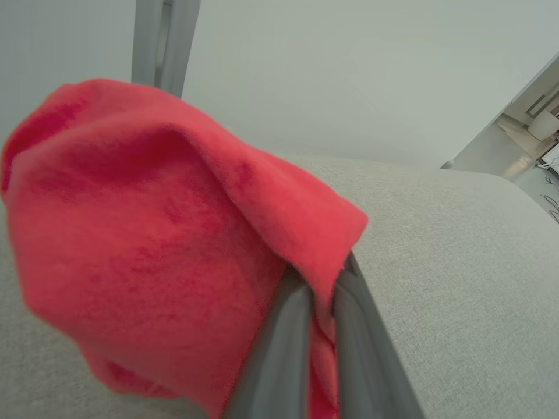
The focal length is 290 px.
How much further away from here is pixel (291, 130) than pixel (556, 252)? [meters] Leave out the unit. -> 0.217
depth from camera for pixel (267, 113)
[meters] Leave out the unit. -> 0.615
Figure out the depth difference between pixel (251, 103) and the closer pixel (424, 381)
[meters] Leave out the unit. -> 0.386
